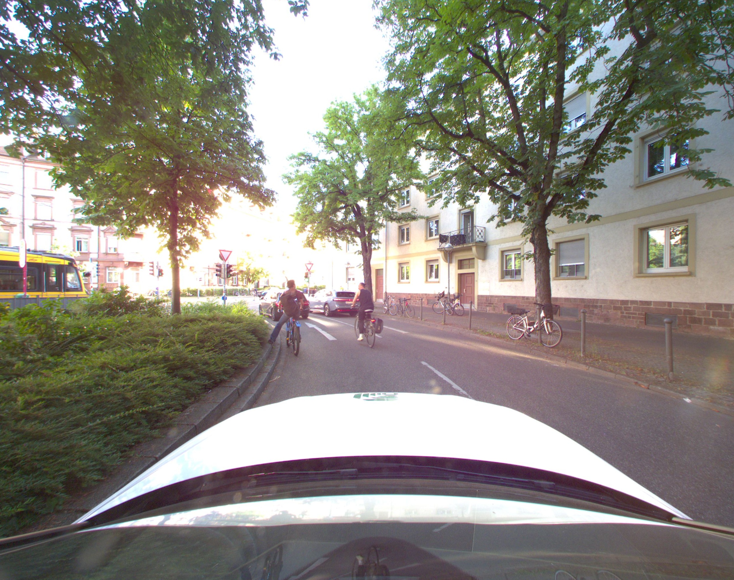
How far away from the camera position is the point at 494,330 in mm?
9621

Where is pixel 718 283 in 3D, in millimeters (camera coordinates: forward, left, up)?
(7491, -9453, 121)

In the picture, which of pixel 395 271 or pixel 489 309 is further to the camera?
pixel 395 271

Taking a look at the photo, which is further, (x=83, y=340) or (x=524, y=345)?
(x=524, y=345)

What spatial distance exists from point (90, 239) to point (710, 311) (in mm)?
51972

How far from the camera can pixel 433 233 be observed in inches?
788

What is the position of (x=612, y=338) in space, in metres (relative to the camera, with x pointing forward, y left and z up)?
(7.83, -6.84, -1.39)

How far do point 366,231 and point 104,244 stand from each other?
1405 inches

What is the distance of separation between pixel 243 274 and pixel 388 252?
35.2m

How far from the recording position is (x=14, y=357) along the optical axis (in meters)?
2.94

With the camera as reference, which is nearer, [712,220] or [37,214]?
[712,220]

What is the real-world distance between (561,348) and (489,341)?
1.81 m

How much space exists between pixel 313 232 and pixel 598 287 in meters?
18.1

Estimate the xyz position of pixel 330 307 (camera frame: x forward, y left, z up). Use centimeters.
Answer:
(1502, 227, -103)

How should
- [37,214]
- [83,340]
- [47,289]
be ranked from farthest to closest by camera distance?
[37,214] > [47,289] > [83,340]

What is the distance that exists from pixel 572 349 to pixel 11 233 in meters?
52.8

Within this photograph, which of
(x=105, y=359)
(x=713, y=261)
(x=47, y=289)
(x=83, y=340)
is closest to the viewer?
(x=105, y=359)

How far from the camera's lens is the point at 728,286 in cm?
731

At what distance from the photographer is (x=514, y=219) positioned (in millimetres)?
9795

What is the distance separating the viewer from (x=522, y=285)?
45.2 feet

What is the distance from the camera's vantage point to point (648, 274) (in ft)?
29.6

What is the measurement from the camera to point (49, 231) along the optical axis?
32.8 m

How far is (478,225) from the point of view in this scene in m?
16.4
